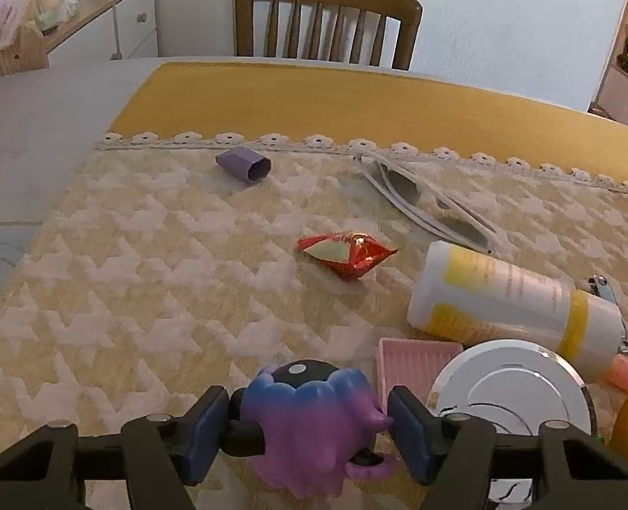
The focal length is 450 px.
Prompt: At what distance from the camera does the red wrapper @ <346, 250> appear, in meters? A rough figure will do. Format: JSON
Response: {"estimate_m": 0.23}

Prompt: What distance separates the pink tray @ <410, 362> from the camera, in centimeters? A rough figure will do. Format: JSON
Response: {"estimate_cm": 20}

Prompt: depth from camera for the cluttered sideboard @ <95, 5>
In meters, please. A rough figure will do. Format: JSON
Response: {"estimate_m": 0.64}

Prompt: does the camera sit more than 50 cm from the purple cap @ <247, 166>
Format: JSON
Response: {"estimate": false}

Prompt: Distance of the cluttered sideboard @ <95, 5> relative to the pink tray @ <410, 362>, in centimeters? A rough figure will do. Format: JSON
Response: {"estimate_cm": 79}

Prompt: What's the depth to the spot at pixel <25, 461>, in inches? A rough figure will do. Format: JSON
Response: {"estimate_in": 3}

